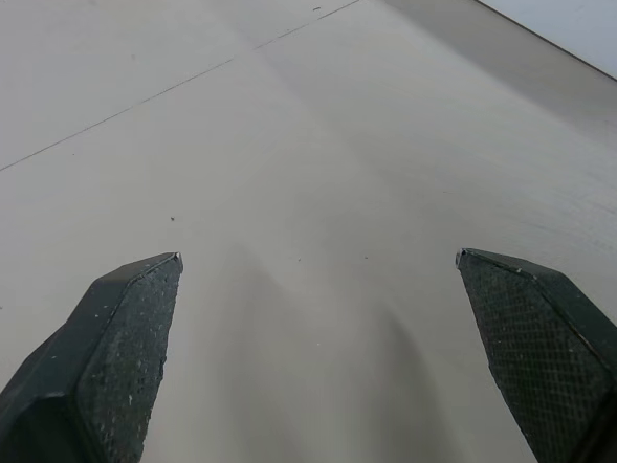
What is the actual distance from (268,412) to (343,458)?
0.072 ft

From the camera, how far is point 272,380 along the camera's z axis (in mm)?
112

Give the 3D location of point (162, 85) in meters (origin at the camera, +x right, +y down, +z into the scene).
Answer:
(-0.070, -0.070, 0.197)

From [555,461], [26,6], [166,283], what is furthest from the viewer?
[26,6]

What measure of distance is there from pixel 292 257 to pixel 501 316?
0.068 m

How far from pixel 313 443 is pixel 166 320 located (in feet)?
0.160

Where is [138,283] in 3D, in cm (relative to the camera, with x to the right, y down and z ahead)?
(-3.2, 1.0, 7.6)

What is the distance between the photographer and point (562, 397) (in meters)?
0.065

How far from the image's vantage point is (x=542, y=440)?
0.070 meters

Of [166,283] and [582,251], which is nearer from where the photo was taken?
[166,283]

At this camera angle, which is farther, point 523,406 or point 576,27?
point 576,27

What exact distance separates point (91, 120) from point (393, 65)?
0.140 metres

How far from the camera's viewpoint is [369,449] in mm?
101

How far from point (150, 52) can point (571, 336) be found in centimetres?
22.4

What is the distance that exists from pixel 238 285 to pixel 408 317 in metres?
0.052

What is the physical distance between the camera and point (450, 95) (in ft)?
0.575

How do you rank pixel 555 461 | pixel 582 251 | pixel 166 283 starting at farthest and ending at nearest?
pixel 582 251
pixel 166 283
pixel 555 461

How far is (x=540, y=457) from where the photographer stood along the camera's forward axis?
0.231 ft

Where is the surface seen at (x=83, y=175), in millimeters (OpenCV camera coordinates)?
(-91, -23, 165)

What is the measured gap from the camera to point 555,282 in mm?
72

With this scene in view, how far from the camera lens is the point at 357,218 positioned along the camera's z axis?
0.141 metres

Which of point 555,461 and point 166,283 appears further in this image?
point 166,283

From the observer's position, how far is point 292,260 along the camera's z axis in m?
0.134
